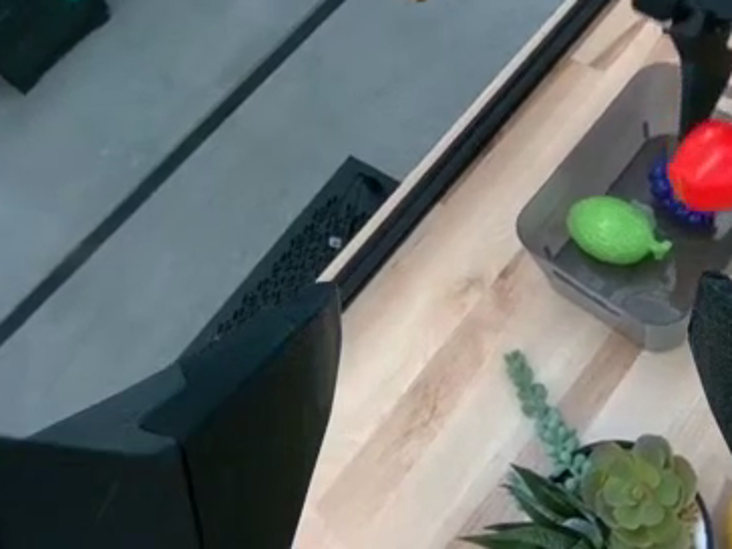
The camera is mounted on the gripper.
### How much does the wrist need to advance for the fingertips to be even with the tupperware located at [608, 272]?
Looks like 14.8 inches.

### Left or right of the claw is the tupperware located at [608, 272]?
It's right for the tupperware located at [608, 272].

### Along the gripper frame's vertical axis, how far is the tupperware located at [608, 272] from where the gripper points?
Move 7.2 inches down.

